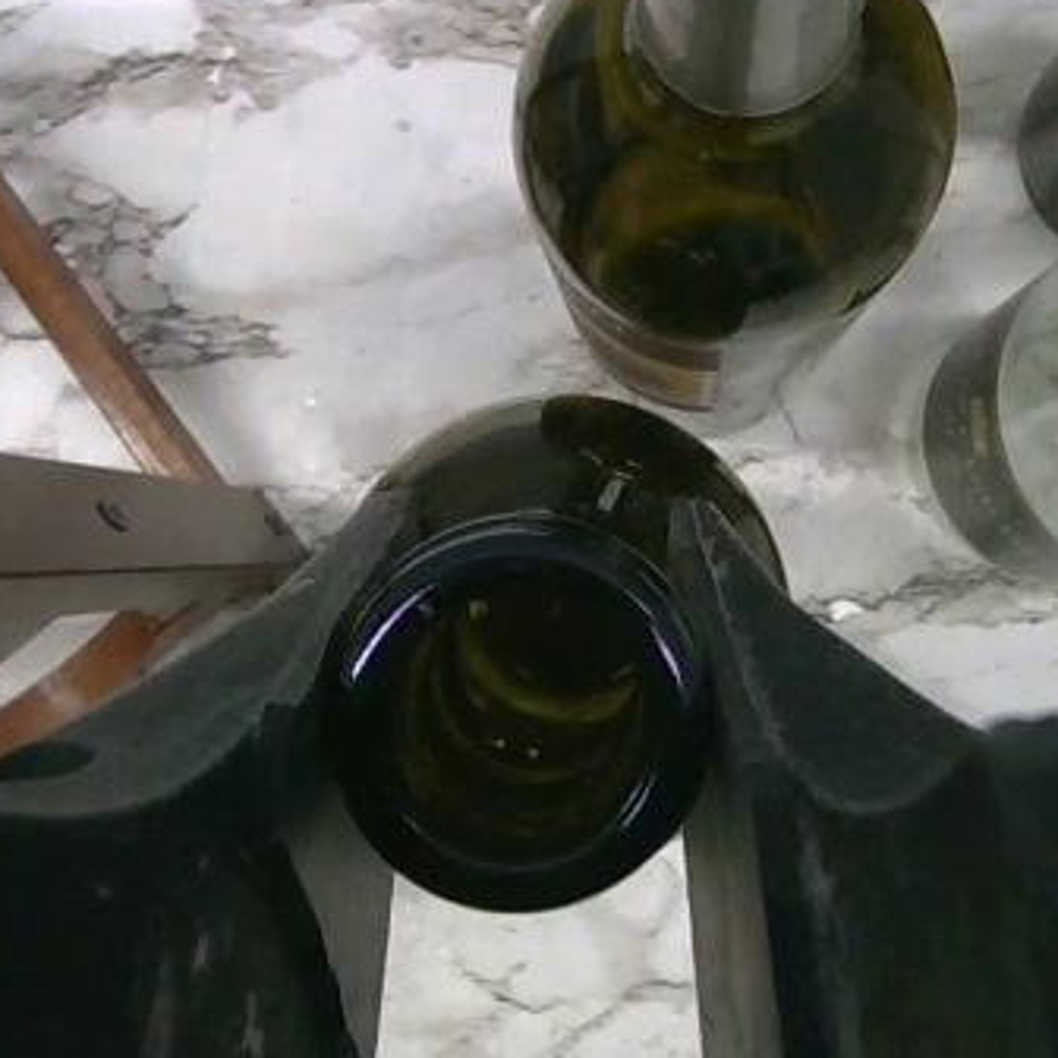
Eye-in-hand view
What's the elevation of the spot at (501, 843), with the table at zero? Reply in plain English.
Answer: The spot at (501, 843) is 26.8 cm above the table.
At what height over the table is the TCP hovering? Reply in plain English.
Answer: The fingertips are 23.0 cm off the table.
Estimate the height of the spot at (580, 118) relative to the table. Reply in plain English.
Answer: The spot at (580, 118) is 20.1 cm above the table.
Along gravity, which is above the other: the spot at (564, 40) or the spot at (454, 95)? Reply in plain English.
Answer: The one that's higher is the spot at (564, 40).
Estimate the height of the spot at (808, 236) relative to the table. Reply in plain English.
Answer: Relative to the table, the height of the spot at (808, 236) is 19.8 cm.
